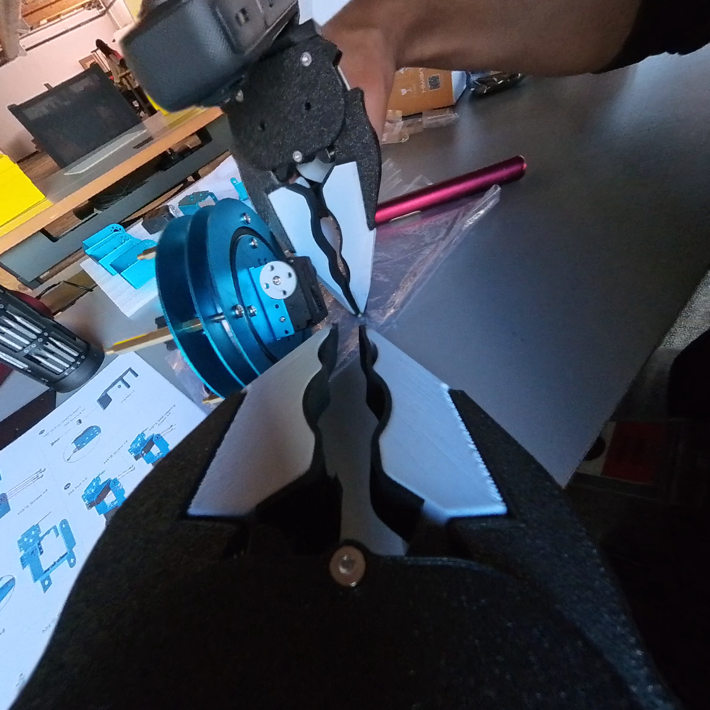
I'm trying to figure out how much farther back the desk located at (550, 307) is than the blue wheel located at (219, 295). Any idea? 6.4 cm
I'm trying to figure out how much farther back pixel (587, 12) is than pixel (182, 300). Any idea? 6.0 cm
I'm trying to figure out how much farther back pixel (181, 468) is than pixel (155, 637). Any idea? 2.8 cm
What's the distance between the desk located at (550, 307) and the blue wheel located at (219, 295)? 19.4 cm
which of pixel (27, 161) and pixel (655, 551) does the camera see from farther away Pixel (27, 161)
